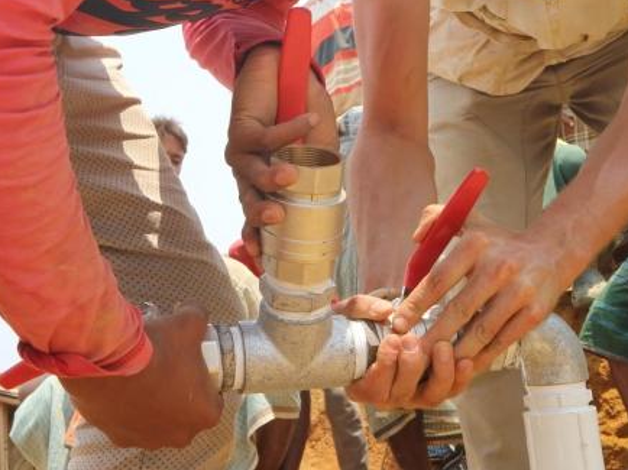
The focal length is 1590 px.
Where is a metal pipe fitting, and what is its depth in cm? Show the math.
Location: (553, 355)
Edges: (534, 330), (572, 382)
Span in the image = sqrt((572 - 534)^2 + (382 - 330)^2) = 64 px
Real span: about 5.8 cm
Depth = focal length * real span / span in the image = 1590 * 5.8 / 64 = 144.1 cm
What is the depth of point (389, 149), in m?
1.825
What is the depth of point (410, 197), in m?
1.785
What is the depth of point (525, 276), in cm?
147.8
